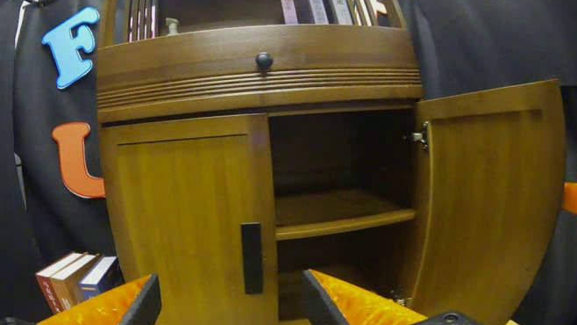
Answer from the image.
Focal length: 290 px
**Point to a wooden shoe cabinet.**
(256, 68)

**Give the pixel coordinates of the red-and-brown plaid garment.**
I don't see any red-and-brown plaid garment in this image.

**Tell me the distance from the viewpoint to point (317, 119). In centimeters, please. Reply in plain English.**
Point (317, 119) lies at roughly 76.3cm from the camera.

